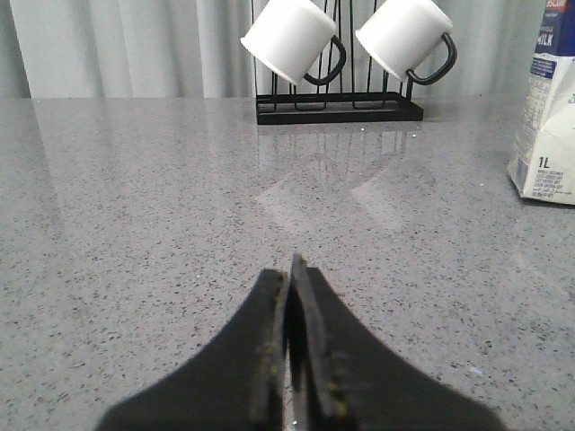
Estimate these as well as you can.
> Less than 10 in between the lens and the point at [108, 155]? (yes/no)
no
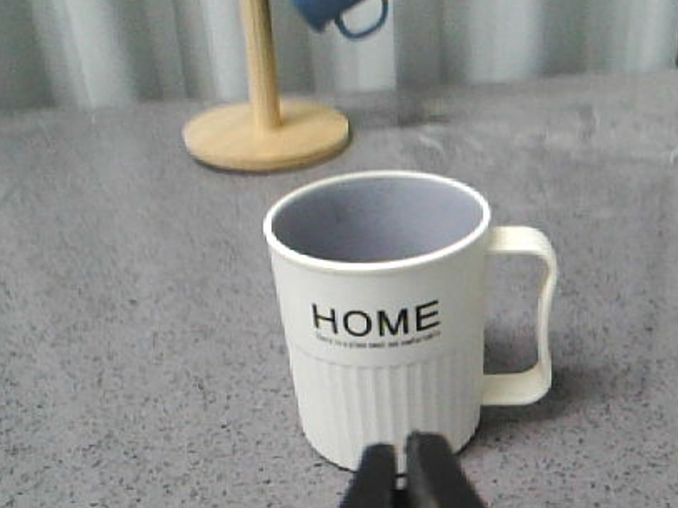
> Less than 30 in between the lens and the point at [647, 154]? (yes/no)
yes
